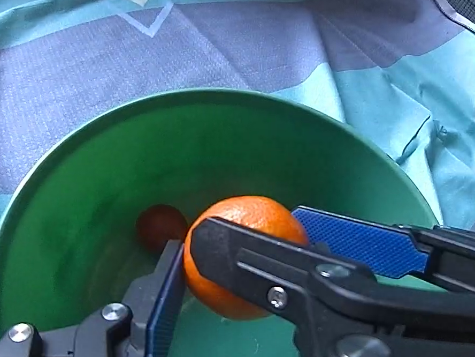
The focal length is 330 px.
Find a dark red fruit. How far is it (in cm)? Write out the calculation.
Pixel: (162, 224)
Opposite edges: (138, 239), (182, 214)
Size in the image = sqrt((182 - 138)^2 + (239 - 214)^2) = 51 px
Real size: about 2.9 cm
Distance = focal length * real size / size in the image = 330 * 2.9 / 51 = 18.8 cm
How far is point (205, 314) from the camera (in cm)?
16.9
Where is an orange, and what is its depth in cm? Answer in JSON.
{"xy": [260, 214], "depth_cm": 11.2}
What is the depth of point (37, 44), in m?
0.250
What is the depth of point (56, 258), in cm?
13.9
